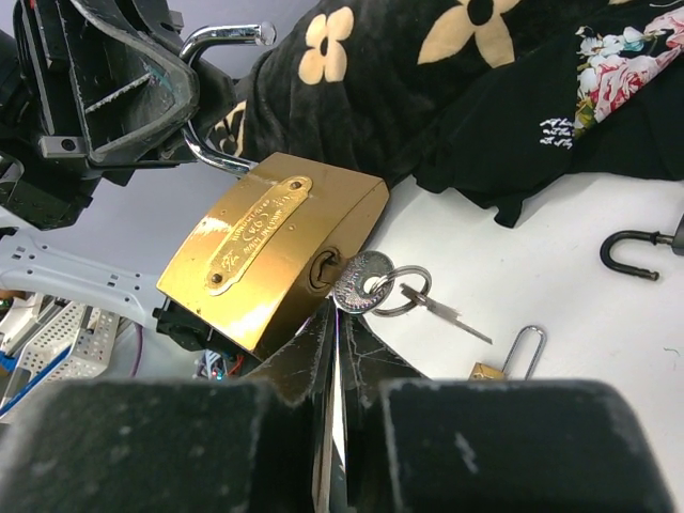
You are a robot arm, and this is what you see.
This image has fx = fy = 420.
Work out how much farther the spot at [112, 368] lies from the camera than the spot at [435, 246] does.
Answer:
With the spot at [435, 246] set to zero depth, the spot at [112, 368] sits at 13.4 inches.
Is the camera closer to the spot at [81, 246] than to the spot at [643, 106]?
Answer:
no
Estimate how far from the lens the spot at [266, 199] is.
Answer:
The spot at [266, 199] lies at roughly 5.3 inches from the camera.
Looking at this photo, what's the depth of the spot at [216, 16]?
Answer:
The distance from the camera to the spot at [216, 16] comes out to 25.5 inches.
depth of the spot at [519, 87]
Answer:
Measured from the camera, the spot at [519, 87] is 16.5 inches away.
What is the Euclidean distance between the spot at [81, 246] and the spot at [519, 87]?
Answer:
The Euclidean distance from the spot at [81, 246] to the spot at [519, 87] measures 31.2 inches.
